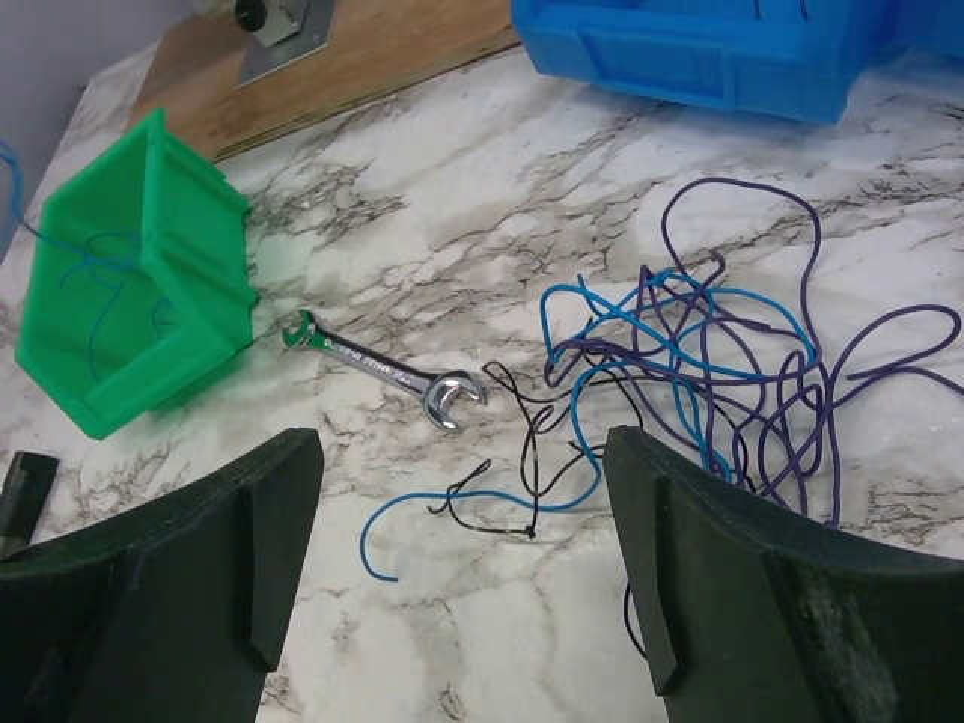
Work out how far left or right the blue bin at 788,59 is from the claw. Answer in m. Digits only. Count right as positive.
0.114
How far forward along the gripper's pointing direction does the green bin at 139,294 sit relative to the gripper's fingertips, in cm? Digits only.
24.2
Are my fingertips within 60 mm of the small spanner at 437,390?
No.
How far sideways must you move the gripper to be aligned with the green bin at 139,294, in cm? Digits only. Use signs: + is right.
-25.0
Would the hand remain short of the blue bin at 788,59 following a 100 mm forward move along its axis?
Yes.
